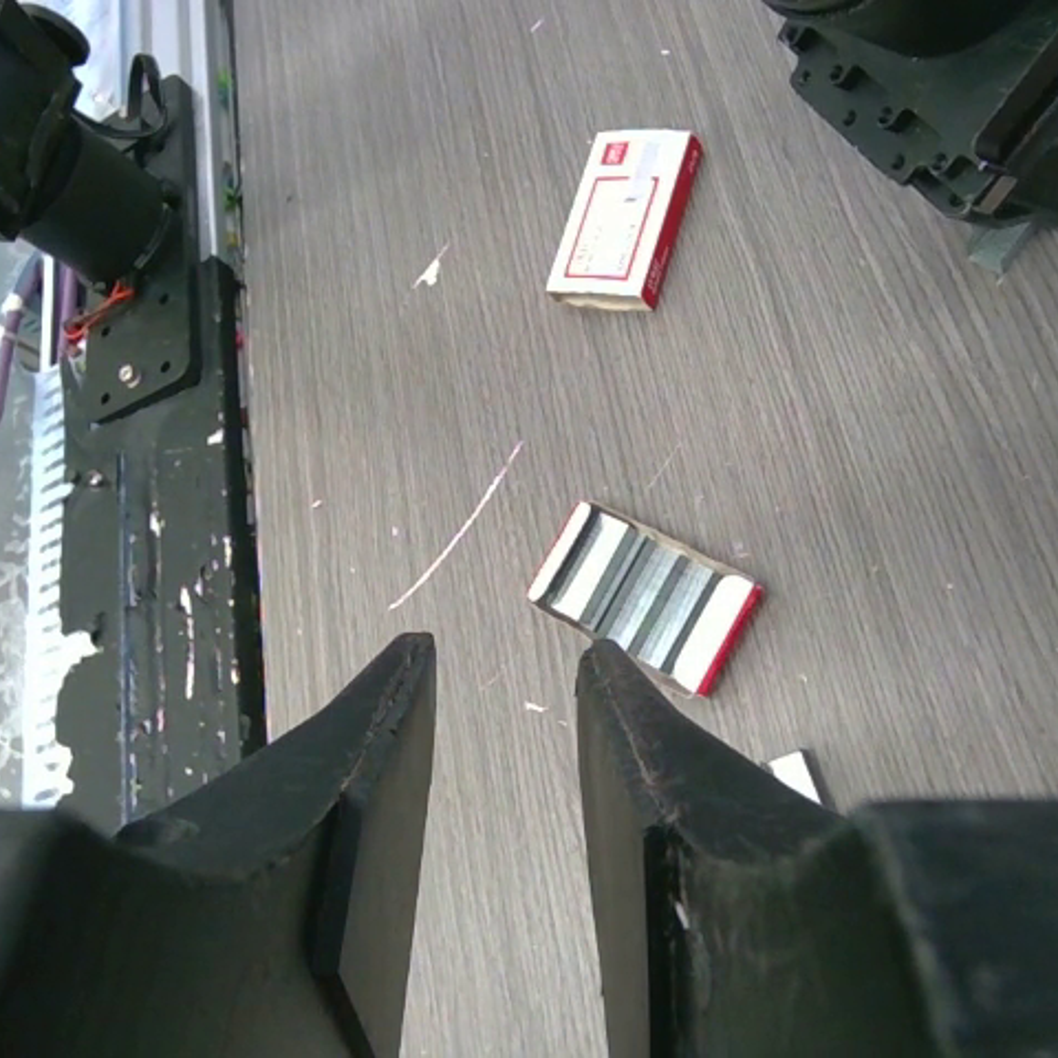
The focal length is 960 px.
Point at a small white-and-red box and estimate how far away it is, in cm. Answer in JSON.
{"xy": [644, 159], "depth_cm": 35.1}
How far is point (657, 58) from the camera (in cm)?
37.7
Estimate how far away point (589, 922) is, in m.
0.293
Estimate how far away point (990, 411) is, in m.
0.281
